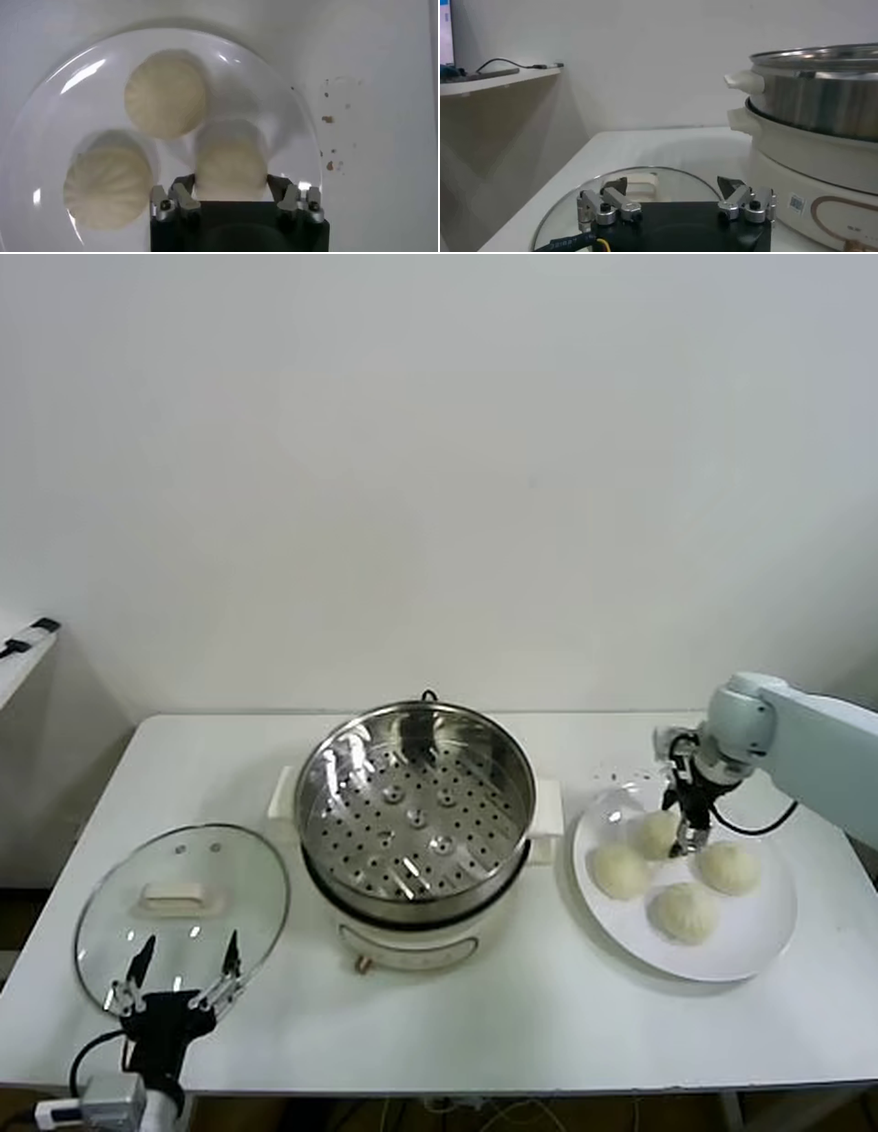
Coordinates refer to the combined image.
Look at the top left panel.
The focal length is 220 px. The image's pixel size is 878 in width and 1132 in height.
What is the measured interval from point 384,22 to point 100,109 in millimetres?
339

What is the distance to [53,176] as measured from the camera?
8.68 inches

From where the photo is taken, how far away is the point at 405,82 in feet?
0.891

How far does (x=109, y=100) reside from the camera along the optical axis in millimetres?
225

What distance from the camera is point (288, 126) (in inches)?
9.74

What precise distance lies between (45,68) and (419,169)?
0.443 meters

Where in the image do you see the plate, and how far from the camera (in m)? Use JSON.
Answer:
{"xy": [61, 82], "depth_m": 0.210}

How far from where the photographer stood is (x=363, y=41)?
26.5 cm

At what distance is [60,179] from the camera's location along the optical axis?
0.223 meters

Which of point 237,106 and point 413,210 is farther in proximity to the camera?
point 413,210

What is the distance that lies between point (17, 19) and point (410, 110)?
451mm

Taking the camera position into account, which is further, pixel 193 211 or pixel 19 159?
pixel 19 159

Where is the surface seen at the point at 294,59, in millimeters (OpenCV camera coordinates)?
(83, -77, 257)

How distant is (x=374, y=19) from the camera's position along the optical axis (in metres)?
0.265

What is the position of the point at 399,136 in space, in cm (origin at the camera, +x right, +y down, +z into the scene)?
(21.8, 1.2, 27.2)

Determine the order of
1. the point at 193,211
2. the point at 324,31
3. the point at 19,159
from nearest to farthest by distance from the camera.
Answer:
the point at 193,211 → the point at 19,159 → the point at 324,31

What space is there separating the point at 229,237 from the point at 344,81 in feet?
0.755

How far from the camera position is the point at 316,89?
0.857 ft
